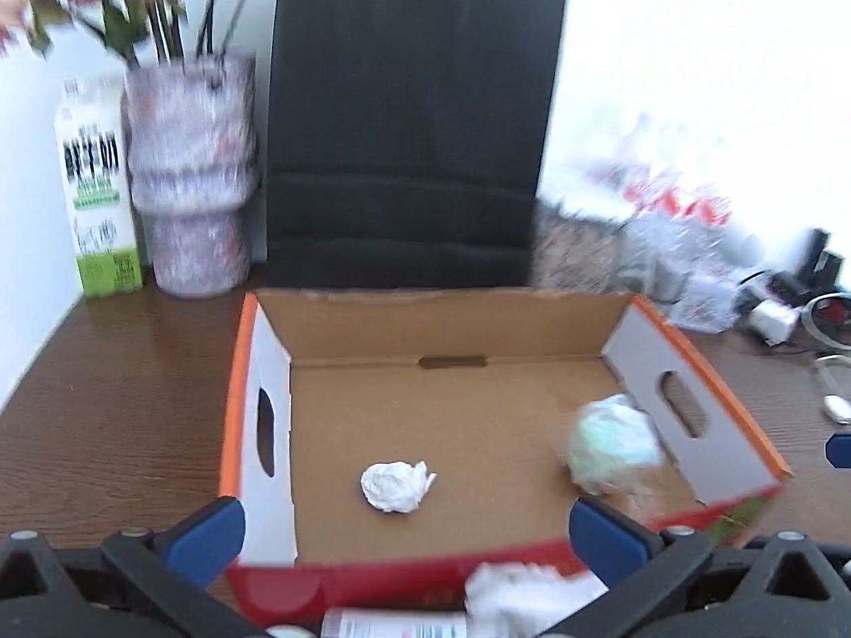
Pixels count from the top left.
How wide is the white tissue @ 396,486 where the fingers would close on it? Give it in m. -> 0.042 m
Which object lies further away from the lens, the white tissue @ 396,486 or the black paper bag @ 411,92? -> the black paper bag
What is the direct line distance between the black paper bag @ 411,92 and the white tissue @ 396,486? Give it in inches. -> 12.9 in
